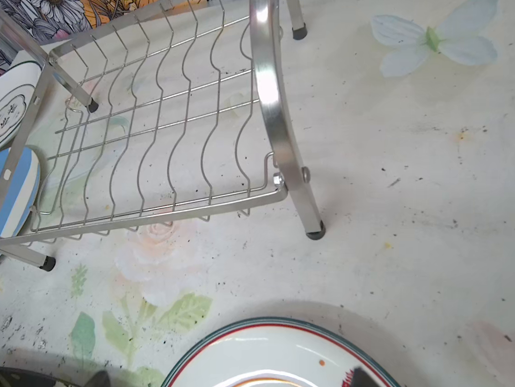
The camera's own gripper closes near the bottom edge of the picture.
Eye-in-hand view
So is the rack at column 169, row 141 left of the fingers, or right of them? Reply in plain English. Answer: Relative to the end effector, the rack at column 169, row 141 falls on the left.
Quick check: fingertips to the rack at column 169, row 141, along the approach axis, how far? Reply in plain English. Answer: Measured along the approach axis, the fingertips are short of the rack at column 169, row 141 by 29.9 cm.
